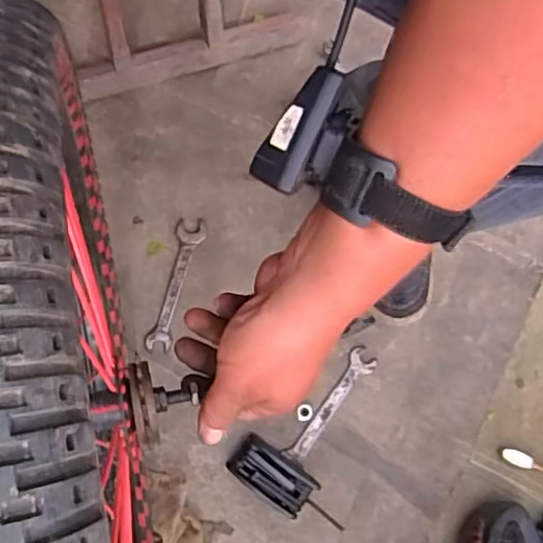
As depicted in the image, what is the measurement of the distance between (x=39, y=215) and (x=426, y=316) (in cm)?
59.6

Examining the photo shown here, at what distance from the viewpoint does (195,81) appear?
752 mm

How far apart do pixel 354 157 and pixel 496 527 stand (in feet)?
1.576

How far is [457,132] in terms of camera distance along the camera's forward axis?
300 mm

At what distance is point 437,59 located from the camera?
29.1 cm

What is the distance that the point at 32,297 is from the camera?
18.6 cm

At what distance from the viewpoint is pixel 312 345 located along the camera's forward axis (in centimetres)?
36.7

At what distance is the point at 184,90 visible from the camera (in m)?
0.750

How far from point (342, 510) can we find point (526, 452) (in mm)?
201

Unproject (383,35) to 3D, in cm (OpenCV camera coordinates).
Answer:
(12.7, -28.1, 80.5)

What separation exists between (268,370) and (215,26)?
1.567 ft

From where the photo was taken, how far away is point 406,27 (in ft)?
1.013

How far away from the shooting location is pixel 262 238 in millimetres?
722

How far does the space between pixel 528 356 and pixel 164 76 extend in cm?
50.2

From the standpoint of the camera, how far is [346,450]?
0.689 metres

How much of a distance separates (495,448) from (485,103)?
1.692 feet

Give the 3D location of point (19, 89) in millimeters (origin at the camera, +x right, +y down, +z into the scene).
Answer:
(-93, -67, 227)

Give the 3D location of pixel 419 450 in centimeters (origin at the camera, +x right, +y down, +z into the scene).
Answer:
(14.7, 18.6, 70.3)
